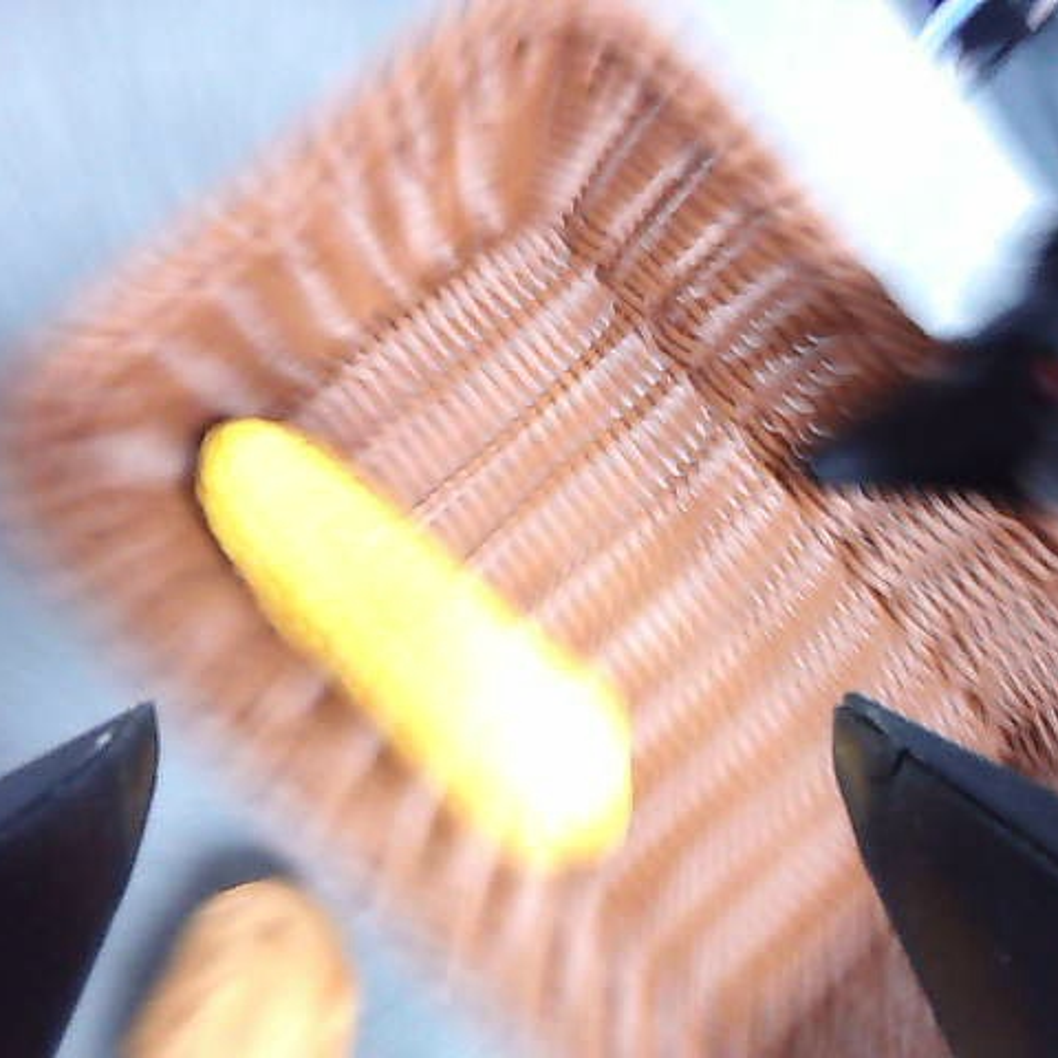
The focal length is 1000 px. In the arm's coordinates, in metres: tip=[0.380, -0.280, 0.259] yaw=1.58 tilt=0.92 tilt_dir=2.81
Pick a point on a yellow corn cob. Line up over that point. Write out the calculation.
Yellow corn cob: at (419, 640)
Going straight down, the gripper lands at: (237, 915)
Offset right in the picture ≈ 0.032 m
Offset up in the picture ≈ 0.068 m
Picture right, in the arm's axes = (cos(yaw), sin(yaw)) = (cos(1.58), sin(1.58)) = (-0.009, 1.000)
Picture up, in the arm's axes = (-sin(yaw), cos(yaw)) = (-1.000, -0.009)
Move = offset right · picture right + offset up · picture up = 0.032 · (-0.009, 1.000) + 0.068 · (-1.000, -0.009) = (-0.068, 0.031) m
Target = tip + move = (0.380, -0.280) + (-0.068, 0.031) = (0.312, -0.249) m
Distance to move = √((-0.068)² + 0.031²) = 0.075 m
Lined up before moving (within 0.02 m)? 0.075 ≥ 0.02, so no
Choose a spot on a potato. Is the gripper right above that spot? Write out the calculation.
Potato: at (252, 970)
Going straight down, the gripper lands at: (237, 915)
Offset right in the picture ≈ 0.005 m
Offset up in the picture ≈ -0.014 m
Picture right, in the arm's axes = (cos(yaw), sin(yaw)) = (cos(1.58), sin(1.58)) = (-0.009, 1.000)
Picture up, in the arm's axes = (-sin(yaw), cos(yaw)) = (-1.000, -0.009)
Move = offset right · picture right + offset up · picture up = 0.005 · (-0.009, 1.000) + (-0.014) · (-1.000, -0.009) = (0.014, 0.005) m
Target = tip + move = (0.380, -0.280) + (0.014, 0.005) = (0.394, -0.275) m
Distance to move = √(0.014² + 0.005²) = 0.015 m
Lined up (within 0.02 m)? 0.015 < 0.02, so yes
